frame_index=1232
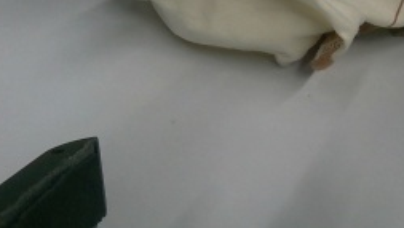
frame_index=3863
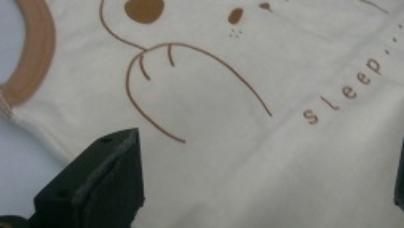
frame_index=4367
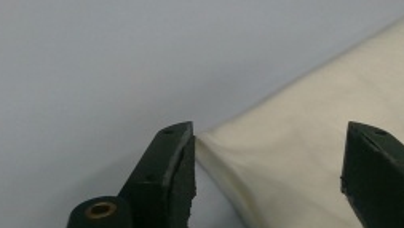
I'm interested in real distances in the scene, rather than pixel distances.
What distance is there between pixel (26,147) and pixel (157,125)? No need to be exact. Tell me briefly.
I get 5 centimeters.
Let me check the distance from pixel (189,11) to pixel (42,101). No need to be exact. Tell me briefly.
I'd say 9 centimeters.
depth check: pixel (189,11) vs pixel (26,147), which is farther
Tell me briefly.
That's pixel (189,11).
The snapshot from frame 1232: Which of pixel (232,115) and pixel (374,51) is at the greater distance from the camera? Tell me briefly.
It's pixel (374,51).
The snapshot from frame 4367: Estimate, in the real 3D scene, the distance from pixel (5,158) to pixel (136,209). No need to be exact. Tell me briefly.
Around 10 centimeters, point to point.
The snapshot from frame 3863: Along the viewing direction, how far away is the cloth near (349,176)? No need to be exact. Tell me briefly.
15 centimeters from the camera.
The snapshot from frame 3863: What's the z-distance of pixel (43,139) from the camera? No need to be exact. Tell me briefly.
Around 15 centimeters.
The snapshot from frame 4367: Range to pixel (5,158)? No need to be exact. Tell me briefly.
It's about 15 centimeters away.
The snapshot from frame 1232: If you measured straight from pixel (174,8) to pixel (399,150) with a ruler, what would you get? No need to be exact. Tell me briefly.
Roughly 13 centimeters in a straight line.
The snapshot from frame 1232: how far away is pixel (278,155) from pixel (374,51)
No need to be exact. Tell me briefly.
I get 11 centimeters.
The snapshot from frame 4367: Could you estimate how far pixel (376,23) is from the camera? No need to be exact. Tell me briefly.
The depth is 19 centimeters.
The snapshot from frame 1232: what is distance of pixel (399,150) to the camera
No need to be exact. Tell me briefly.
Depth: 17 centimeters.
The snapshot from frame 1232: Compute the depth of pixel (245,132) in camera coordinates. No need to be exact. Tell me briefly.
It's about 16 centimeters away.
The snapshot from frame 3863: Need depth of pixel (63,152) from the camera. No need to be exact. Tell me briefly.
It's roughly 15 centimeters from the lens.
